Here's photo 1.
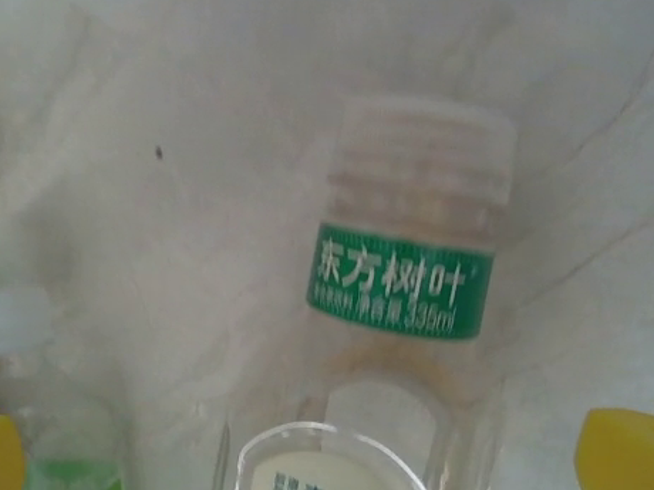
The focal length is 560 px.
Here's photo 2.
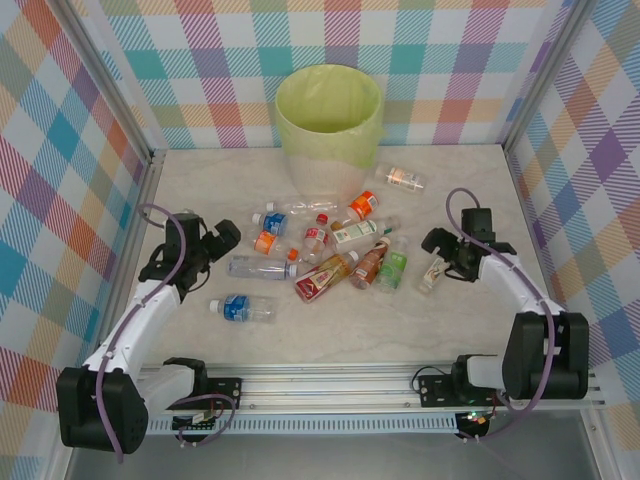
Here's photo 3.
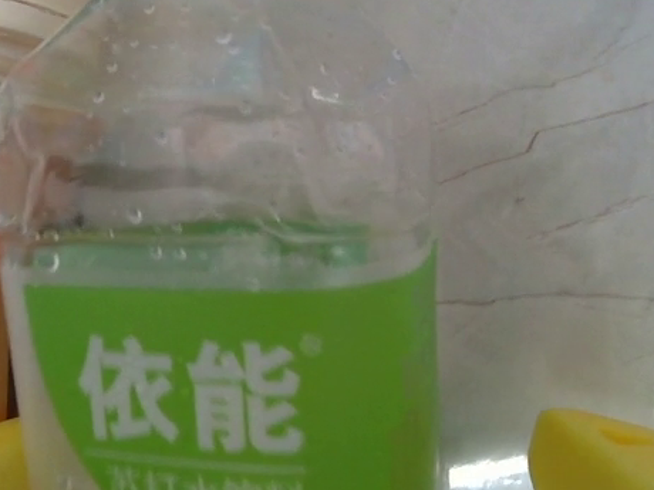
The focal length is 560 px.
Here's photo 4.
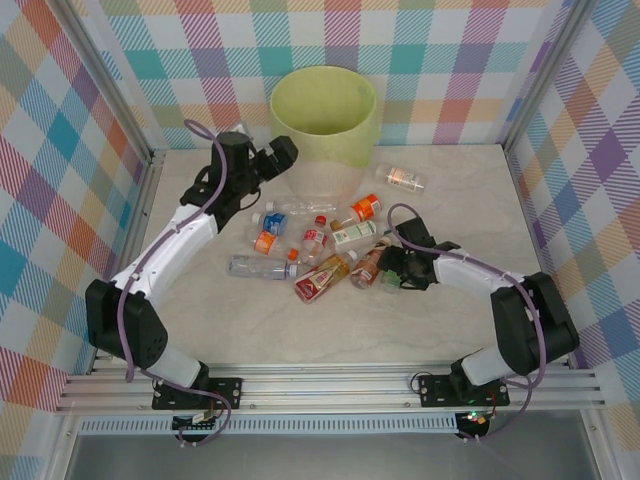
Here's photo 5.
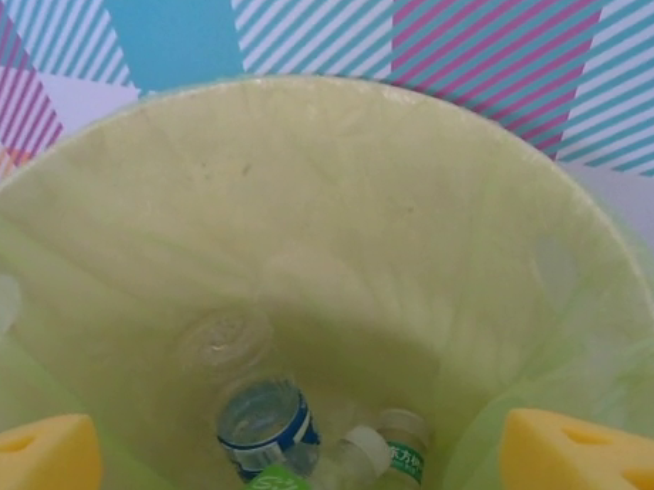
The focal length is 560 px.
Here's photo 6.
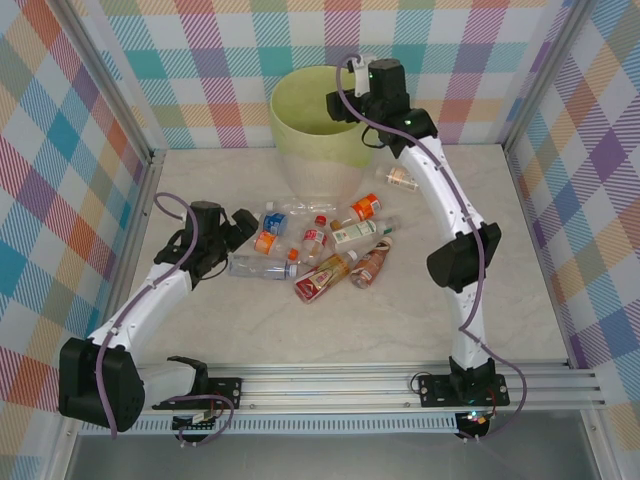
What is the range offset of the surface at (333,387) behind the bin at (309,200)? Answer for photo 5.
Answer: 0.126 meters
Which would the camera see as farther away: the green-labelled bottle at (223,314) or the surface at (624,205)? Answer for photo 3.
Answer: the surface at (624,205)
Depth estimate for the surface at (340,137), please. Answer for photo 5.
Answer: 0.278 meters
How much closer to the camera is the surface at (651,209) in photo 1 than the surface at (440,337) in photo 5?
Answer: 0.194 meters
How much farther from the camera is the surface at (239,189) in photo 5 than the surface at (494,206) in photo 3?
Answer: 0.211 meters
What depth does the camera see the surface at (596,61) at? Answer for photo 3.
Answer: 0.096 meters
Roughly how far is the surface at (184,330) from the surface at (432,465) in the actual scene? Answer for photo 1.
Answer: 0.086 meters
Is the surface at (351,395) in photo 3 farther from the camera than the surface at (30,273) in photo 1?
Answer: nope
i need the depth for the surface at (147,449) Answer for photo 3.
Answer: 0.062 meters
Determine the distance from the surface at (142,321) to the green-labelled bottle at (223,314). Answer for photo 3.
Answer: 0.009 meters
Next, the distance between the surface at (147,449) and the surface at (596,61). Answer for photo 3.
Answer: 0.091 meters
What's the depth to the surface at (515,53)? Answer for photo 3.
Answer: 0.098 meters
